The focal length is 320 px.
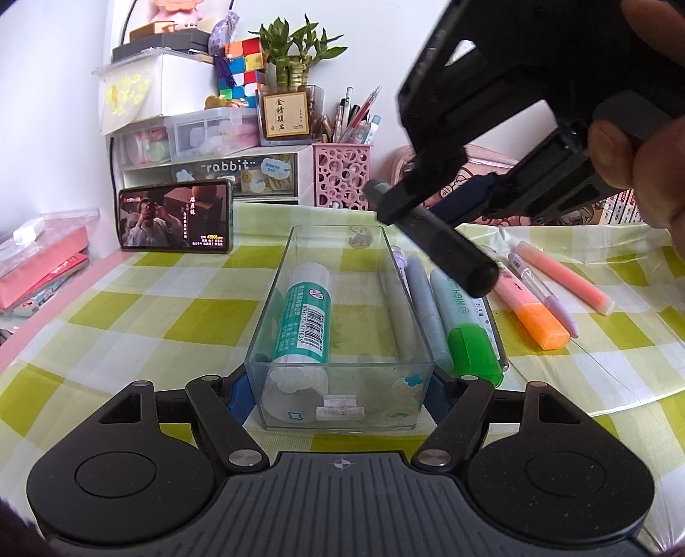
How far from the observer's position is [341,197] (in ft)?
1.311

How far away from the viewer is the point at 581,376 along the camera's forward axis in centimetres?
15.5

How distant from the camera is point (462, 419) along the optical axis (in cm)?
7.2

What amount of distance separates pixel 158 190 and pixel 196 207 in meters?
0.057

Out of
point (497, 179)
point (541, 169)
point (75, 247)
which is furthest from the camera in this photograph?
point (75, 247)

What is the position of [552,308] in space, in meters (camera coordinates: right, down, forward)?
(0.164, 0.015, 0.210)

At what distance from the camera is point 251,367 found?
115mm

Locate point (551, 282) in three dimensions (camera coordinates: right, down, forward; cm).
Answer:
(20.6, -0.6, 26.6)

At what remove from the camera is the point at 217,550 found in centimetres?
3.4

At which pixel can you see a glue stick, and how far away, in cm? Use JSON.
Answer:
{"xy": [305, 318], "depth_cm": 16.1}

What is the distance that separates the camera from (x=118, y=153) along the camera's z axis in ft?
0.924

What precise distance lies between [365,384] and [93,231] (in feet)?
1.993

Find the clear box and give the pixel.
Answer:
(338, 326)

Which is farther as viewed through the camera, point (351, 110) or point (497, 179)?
point (351, 110)

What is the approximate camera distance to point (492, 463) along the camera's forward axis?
0.054 m

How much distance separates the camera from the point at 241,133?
1.054ft

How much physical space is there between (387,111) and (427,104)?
0.364 metres

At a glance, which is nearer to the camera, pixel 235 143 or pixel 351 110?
pixel 235 143

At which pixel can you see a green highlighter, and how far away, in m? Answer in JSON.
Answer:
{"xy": [464, 326], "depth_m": 0.179}

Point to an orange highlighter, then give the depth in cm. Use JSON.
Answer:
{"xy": [531, 309], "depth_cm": 20.0}

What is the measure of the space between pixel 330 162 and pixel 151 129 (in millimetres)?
221
